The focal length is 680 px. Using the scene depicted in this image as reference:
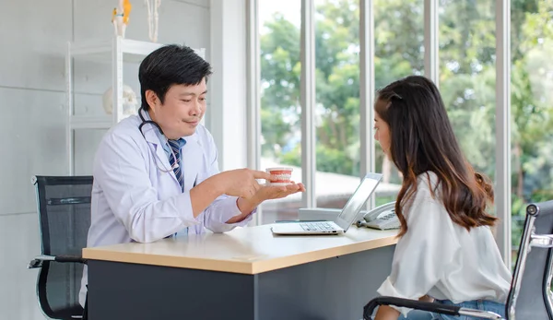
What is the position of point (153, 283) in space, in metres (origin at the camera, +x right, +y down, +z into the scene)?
(-0.33, 0.33, 1.82)

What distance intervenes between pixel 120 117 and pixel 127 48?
37cm

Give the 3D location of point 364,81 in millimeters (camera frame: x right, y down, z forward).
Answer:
(498, -443, 3852)

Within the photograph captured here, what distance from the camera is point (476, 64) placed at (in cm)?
342

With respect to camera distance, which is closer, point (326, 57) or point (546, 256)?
point (546, 256)

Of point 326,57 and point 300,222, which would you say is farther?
point 326,57

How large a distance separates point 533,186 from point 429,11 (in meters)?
1.04

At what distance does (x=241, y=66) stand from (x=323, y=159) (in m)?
0.92

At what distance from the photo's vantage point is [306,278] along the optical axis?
1901 millimetres

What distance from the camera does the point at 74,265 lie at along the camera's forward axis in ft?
8.98

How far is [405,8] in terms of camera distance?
370cm

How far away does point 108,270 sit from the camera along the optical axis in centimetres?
191

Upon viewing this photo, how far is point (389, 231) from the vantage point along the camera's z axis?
7.88 ft

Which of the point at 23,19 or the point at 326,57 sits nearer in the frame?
the point at 23,19

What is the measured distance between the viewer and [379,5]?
3838mm

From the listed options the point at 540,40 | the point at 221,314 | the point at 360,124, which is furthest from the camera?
the point at 360,124

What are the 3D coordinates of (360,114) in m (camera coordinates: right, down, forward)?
(0.48, -0.26, 3.87)

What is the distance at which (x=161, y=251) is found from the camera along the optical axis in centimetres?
185

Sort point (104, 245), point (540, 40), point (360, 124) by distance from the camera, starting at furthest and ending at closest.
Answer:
point (360, 124) → point (540, 40) → point (104, 245)

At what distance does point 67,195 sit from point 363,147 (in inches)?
68.9

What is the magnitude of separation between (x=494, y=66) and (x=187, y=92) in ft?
5.75

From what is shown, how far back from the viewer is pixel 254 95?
180 inches

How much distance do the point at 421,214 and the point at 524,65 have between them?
1823 millimetres
